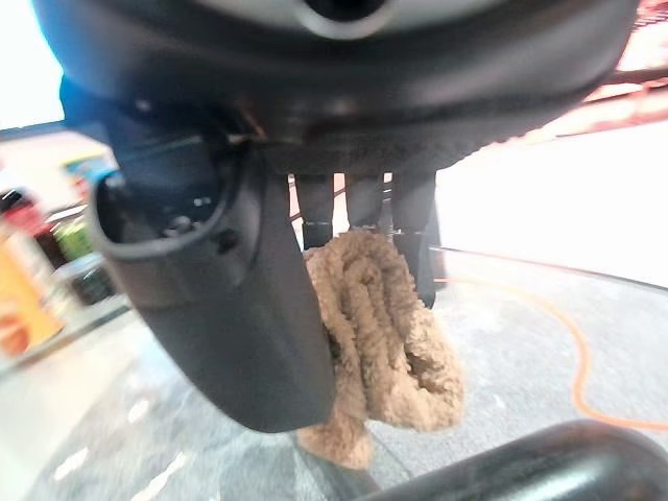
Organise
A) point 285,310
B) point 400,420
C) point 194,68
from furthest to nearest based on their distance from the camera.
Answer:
1. point 400,420
2. point 285,310
3. point 194,68

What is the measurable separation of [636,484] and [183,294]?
0.458ft

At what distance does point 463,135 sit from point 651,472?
123 mm

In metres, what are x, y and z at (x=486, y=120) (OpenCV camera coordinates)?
(0.027, -0.024, 0.054)

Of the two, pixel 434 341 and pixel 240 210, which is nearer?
pixel 240 210

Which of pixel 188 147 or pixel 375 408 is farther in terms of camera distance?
pixel 375 408

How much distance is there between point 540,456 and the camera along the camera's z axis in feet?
0.33

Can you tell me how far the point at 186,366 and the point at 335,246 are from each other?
0.06 m

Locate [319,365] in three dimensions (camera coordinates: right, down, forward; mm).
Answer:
(-4, 26, 79)

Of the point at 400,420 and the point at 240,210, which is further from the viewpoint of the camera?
the point at 400,420

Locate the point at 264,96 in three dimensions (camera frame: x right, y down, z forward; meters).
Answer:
(-0.010, -0.025, 0.047)

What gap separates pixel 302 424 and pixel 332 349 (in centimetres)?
2.1

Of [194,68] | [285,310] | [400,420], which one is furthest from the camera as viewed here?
[400,420]

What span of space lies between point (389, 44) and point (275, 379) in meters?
0.07

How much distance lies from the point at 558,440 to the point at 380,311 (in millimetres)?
74

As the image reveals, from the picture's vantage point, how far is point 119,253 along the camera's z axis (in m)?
0.05

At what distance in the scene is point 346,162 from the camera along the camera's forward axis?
0.07m

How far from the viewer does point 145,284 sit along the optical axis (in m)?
0.05

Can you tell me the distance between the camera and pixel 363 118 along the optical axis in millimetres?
50

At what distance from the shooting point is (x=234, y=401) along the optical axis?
72 mm

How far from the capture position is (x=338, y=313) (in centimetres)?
9.2

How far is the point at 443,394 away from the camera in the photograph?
95 millimetres

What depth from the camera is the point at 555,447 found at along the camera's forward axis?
0.10 meters
